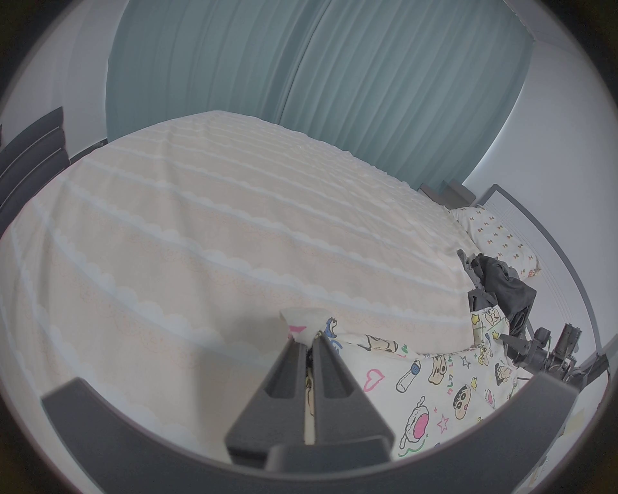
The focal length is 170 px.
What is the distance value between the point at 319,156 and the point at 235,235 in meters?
0.502

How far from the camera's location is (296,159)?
1.469ft

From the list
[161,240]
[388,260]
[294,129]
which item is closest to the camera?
[161,240]

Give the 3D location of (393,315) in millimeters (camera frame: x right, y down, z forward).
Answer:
(110, 87, 190)

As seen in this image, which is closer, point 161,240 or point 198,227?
point 161,240

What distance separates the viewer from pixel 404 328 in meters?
0.180

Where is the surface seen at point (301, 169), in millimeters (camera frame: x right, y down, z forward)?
(-18, -198, 402)

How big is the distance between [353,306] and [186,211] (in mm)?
235

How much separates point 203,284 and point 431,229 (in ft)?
2.063

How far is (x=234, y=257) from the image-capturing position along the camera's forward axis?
6.55 inches

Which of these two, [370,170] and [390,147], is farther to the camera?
[390,147]

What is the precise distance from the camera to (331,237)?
252 millimetres

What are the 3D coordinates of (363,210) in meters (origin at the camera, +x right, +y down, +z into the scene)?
(0.126, -0.082, 0.365)

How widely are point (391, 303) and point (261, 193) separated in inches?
10.15

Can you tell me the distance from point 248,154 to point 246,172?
0.105 metres

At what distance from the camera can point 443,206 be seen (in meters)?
1.027

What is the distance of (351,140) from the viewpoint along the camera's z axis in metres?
1.030

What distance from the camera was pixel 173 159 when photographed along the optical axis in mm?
245

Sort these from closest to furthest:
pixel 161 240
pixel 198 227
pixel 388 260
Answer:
pixel 161 240
pixel 198 227
pixel 388 260

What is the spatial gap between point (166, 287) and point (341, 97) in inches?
49.80

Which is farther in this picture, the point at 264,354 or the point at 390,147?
the point at 390,147

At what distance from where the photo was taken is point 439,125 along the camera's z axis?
34.59 inches

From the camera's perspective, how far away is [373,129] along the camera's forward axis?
968 millimetres
